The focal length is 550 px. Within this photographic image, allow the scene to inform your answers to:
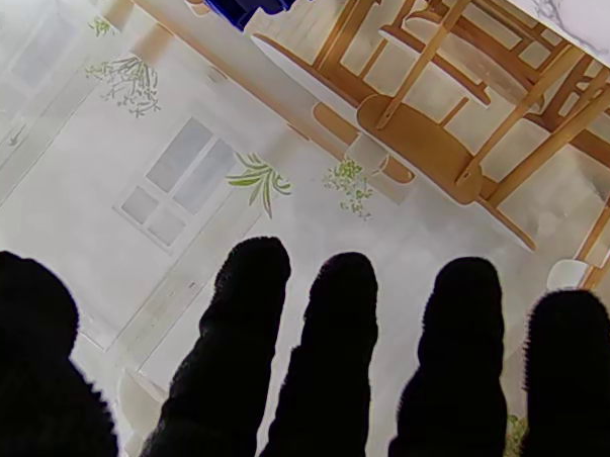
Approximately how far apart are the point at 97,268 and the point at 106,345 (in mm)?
96

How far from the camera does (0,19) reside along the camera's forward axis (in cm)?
68.3

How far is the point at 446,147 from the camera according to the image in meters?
0.673

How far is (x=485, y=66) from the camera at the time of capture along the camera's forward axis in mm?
648

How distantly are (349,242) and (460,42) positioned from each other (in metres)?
0.265

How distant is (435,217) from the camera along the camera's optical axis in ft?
2.205

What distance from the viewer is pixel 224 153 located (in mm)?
681

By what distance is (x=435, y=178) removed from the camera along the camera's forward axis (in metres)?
0.670

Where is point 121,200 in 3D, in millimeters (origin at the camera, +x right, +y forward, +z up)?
(-229, 681, 35)

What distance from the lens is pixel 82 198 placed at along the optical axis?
682 mm

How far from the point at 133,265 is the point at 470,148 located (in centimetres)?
43.6

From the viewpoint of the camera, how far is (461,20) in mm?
640

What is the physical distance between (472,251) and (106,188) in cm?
45.5

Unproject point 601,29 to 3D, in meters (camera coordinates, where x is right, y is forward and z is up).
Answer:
(0.189, 0.360, 0.127)

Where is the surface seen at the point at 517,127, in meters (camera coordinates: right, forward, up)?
(0.248, 0.656, 0.118)

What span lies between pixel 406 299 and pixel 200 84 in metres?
0.367

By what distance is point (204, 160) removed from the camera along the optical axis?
68.1 cm

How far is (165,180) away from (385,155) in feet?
0.896
